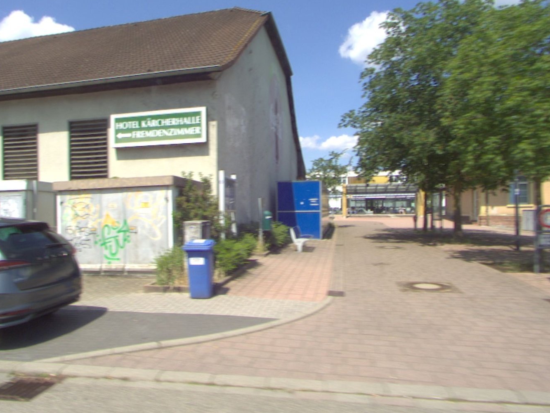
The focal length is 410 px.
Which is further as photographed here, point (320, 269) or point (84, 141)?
point (84, 141)

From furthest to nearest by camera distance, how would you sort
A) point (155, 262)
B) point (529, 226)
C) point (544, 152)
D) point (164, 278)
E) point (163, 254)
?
1. point (529, 226)
2. point (544, 152)
3. point (163, 254)
4. point (155, 262)
5. point (164, 278)

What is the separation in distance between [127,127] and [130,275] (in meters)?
4.37

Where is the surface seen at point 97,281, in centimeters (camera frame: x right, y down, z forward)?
(-379, 155, 830)

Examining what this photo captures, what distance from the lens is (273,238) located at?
42.6ft

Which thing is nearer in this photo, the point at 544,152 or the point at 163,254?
the point at 163,254

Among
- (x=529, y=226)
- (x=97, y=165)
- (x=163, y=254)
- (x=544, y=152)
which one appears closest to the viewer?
(x=163, y=254)

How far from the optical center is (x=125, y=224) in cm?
880

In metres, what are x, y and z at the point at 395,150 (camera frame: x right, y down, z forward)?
(4.65, -2.12, 16.57)

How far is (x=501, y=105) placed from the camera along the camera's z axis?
9796mm

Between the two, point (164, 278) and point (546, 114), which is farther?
point (546, 114)

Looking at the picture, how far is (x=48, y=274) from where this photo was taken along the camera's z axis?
4.70 m

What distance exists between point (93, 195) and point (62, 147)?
3690 millimetres

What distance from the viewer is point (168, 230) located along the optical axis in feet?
28.4

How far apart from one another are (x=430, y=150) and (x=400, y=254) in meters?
3.64

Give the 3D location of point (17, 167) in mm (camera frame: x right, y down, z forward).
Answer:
(-7999, -1180, 11787)

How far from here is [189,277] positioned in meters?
7.21

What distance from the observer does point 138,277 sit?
8.70 metres

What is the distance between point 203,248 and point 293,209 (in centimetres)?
1212

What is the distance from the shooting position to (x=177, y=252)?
24.3ft

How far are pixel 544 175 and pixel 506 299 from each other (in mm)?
4539

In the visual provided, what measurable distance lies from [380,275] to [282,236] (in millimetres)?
5373

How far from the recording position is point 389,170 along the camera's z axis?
1862 cm
